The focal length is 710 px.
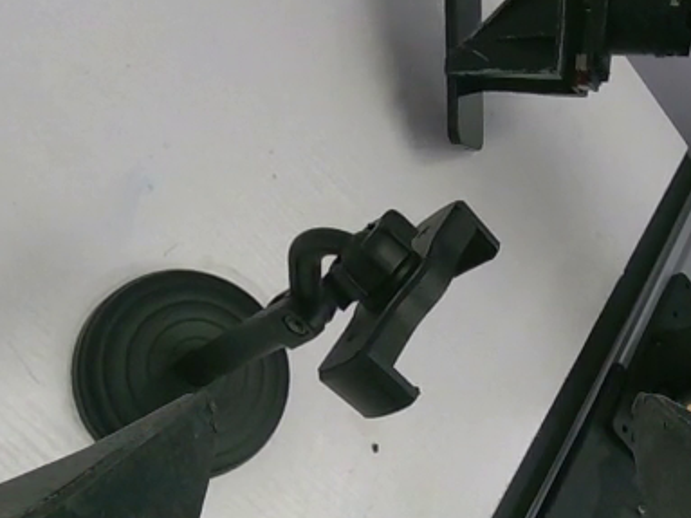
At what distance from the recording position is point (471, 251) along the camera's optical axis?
0.238 m

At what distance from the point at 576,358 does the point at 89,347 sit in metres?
0.363

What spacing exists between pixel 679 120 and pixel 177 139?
1.909 ft

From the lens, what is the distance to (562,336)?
54.3 cm

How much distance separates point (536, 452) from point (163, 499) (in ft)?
1.385

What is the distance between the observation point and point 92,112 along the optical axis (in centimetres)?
40.5

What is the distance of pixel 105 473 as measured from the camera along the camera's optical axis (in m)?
0.103

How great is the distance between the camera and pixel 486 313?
508 millimetres

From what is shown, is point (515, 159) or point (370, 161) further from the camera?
point (515, 159)

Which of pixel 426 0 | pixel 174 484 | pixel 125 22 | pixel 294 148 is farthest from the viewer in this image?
pixel 426 0

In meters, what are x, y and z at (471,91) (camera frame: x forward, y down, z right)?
(0.507, -0.118, 0.090)

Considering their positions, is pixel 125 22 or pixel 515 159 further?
pixel 515 159

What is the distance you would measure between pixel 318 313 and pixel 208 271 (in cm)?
18.0

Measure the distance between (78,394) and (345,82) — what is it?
274 mm

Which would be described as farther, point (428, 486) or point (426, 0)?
point (426, 0)

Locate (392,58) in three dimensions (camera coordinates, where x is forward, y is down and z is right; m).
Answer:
(0.536, -0.146, 0.036)

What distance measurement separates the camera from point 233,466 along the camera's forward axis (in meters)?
0.374

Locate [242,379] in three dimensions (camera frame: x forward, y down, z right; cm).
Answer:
(38.4, 6.5, -5.4)

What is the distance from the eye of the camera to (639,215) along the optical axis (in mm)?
644

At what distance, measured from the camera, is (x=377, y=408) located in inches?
8.15

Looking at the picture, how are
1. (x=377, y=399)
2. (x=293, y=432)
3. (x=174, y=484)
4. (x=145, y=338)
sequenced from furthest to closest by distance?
(x=293, y=432)
(x=145, y=338)
(x=377, y=399)
(x=174, y=484)

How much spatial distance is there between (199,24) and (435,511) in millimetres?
336

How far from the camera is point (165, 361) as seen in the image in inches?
14.68
